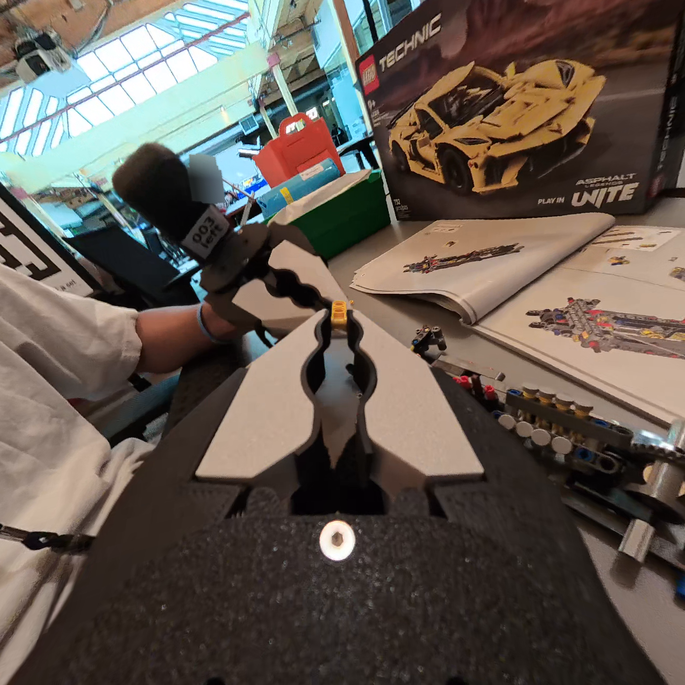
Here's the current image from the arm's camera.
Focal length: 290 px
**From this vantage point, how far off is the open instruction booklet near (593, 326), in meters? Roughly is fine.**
It's about 0.22 m away.

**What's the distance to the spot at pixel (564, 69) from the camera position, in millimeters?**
276 mm from the camera.

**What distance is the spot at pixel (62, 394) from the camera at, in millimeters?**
I'd say 364 mm.

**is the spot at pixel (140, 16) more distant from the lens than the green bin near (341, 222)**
Yes.

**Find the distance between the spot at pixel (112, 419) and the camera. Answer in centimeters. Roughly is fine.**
Looks like 47 cm.

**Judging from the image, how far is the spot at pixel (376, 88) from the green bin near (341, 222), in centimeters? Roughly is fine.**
21 cm or so.

